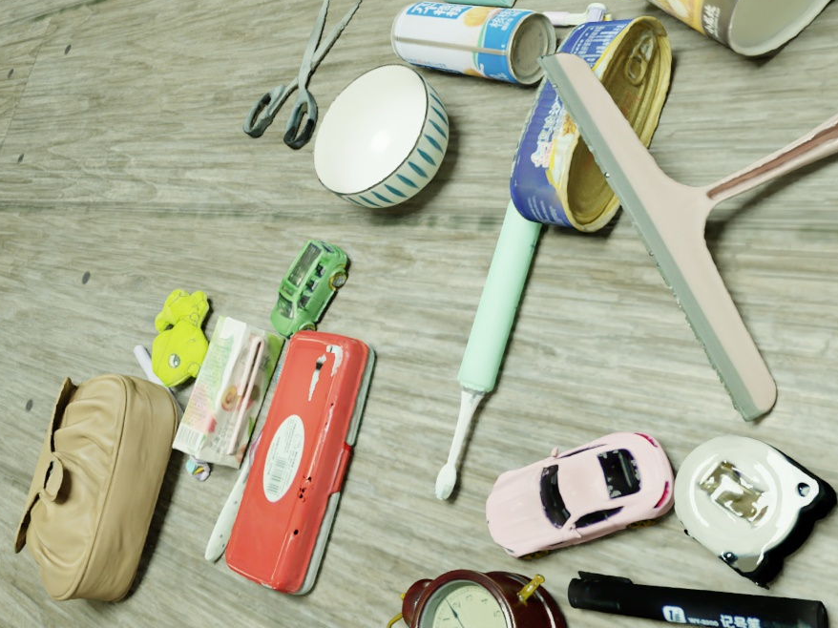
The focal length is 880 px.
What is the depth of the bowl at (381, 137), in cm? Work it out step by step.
Opposite edges: (383, 65), (383, 207)
Real size ≈ 11.6 cm
Apparent size = 207 - 65 = 142 px
Distance from the camera = focal length · real size / apparent size = 880 · 11.6 / 142 = 71.9 cm
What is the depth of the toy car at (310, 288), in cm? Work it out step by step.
Opposite edges: (336, 245), (279, 333)
Real size ≈ 9.0 cm
Apparent size = √((336 - 279)² + (333 - 245)²) = 105 px
Distance from the camera = focal length · real size / apparent size = 880 · 9.0 / 105 = 75.4 cm
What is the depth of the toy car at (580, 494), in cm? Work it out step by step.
Opposite edges: (486, 519), (672, 466)
Real size ≈ 11.6 cm
Apparent size = √((672 - 486)² + (519 - 466)²) = 193 px
Distance from the camera = focal length · real size / apparent size = 880 · 11.6 / 193 = 52.9 cm
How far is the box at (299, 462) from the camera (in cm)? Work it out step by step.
Opposite edges: (339, 334), (265, 587)
Real size ≈ 20.7 cm
Apparent size = √((339 - 265)² + (587 - 334)²) = 264 px
Distance from the camera = focal length · real size / apparent size = 880 · 20.7 / 264 = 69.0 cm
